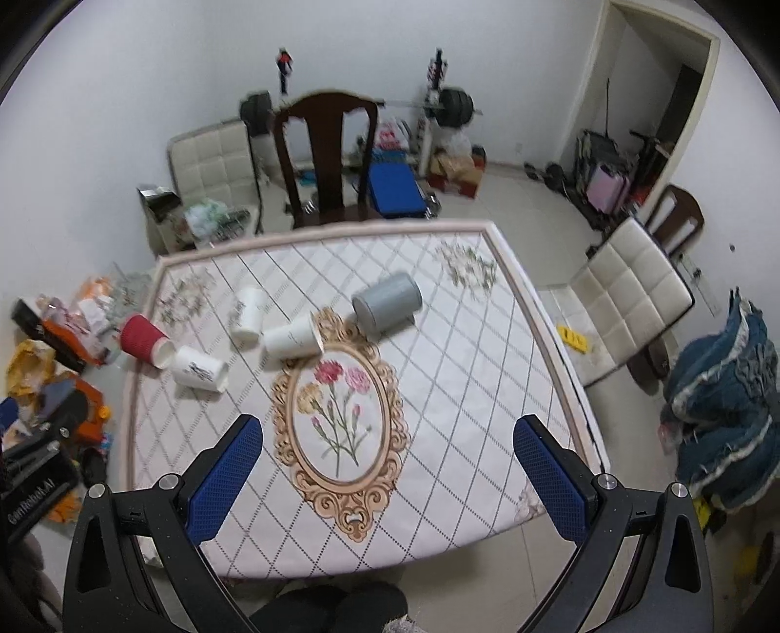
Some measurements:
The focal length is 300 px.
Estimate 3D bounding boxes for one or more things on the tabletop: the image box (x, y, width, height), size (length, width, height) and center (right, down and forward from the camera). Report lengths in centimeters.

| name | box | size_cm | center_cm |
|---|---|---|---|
| white paper cup | [172, 347, 56, 46] | [8.9, 5.8, 6.6] | [-31.5, 9.4, 42.5] |
| white paper cup | [263, 314, 61, 45] | [9.5, 4.9, 6.8] | [-15.8, 4.4, 47.4] |
| white paper cup | [230, 287, 35, 56] | [8.5, 5.2, 6.1] | [-25.0, -0.1, 50.0] |
| gray cylindrical container | [352, 272, 71, 60] | [10.7, 6.5, 7.8] | [-0.4, -1.0, 52.0] |

